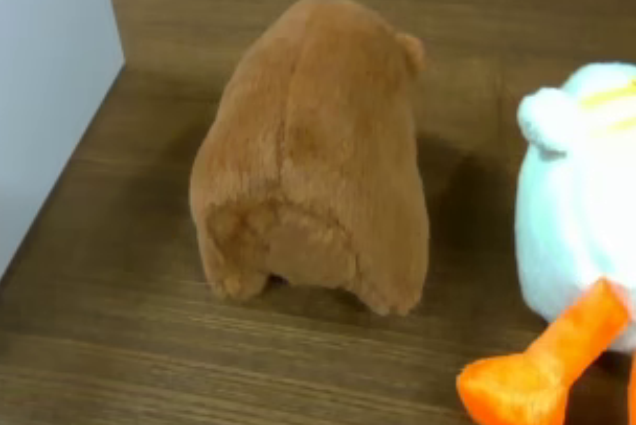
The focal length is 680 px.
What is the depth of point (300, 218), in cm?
21.0
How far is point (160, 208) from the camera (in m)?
0.291
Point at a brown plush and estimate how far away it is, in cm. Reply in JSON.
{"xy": [306, 199], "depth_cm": 20.5}
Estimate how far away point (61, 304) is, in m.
0.260
